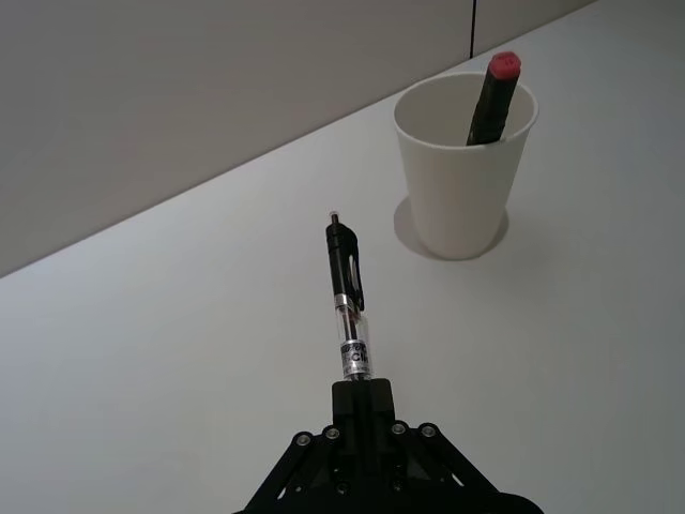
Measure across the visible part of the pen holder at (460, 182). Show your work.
Real size ≈ 12.3 cm
Edges: (421, 241), (479, 73)
Size in pixels = sqrt((479 - 421)^2 + (241 - 73)^2) = 178 px
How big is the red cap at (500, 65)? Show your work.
Real size ≈ 1.4 cm
Edges: (488, 65), (520, 65)
Size in pixels = 520 - 488 = 32 px
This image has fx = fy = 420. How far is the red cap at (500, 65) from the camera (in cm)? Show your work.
Depth = focal length * real size / size in pixels = 420 * 1.4 / 32 = 18.4 cm
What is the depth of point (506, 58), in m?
0.20
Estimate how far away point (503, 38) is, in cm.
54.3
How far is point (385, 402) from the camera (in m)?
0.15
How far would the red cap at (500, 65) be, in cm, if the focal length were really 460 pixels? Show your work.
Depth = focal length * real size / size in pixels = 460 * 1.4 / 32 = 20.1 cm
